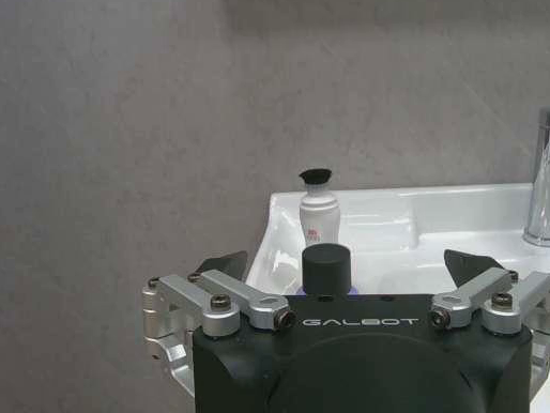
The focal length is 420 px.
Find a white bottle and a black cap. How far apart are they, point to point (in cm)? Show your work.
White bottle: at (319, 209), depth ≈ 40.9 cm
Black cap: at (326, 265), depth ≈ 27.0 cm
Gap across the image ≈ 2.2 cm
Depth gap = 40.9 - 27.0 = 13.9 cm
Total distance = sqrt(gap across the image^2 + depth gap^2) = sqrt(2.2^2 + 13.9^2) = 14.1 cm
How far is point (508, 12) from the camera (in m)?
0.60
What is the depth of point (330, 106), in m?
0.62
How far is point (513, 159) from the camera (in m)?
0.65
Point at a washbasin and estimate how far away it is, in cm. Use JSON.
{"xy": [398, 231], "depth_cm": 60.3}
